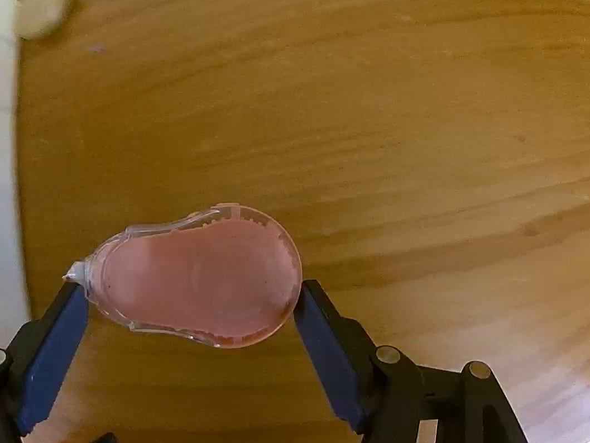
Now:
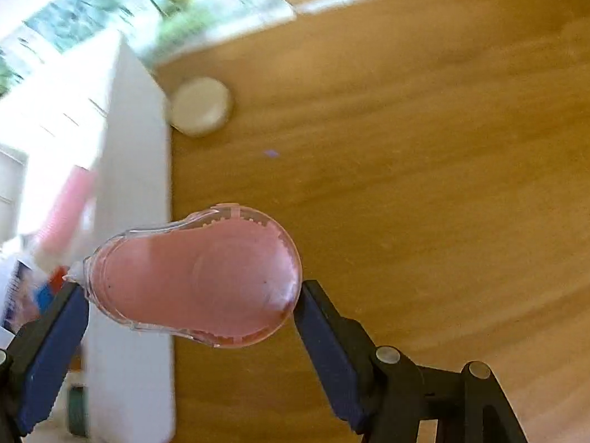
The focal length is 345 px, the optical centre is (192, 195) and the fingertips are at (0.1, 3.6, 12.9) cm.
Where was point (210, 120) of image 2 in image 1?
[46, 22]
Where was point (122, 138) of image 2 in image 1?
out of view
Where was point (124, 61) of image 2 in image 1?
out of view
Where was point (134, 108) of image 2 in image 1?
out of view
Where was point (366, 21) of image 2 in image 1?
out of view
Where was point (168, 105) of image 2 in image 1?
[18, 14]
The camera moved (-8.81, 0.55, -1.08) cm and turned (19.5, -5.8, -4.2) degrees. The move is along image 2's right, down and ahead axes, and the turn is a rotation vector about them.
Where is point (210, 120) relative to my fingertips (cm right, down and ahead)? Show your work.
In image 1: (46, 22)
Lens distortion: too large to triangulate
Depth by eye ~ 26.1 cm
Right of the camera = (x - centre x) * depth / focal length = (210 - 192) * 26.1 / 345 = 1.4 cm
Down from the camera = (y - centre y) * depth / focal length = (120 - 195) * 26.1 / 345 = -5.7 cm
From the fingertips = (right, down, depth) - fingertips = (1.4, -5.7, 26.1) - (0.1, 3.6, 12.9) = (1.3, -9.3, 13.2) cm
Is that point where the fingertips would close? no
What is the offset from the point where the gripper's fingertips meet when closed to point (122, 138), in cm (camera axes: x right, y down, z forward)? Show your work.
In image 1: out of view, so can't triangulate
Depth by eye ~ 20.7 cm
Right of the camera = (x - centre x) * depth / focal length = (122 - 192) * 20.7 / 345 = -4.2 cm
Down from the camera = (y - centre y) * depth / focal length = (138 - 195) * 20.7 / 345 = -3.4 cm
From the fingertips = (right, down, depth) - fingertips = (-4.2, -3.4, 20.7) - (0.1, 3.6, 12.9) = (-4.3, -7.0, 7.8) cm
Is that point where the fingertips would close? no
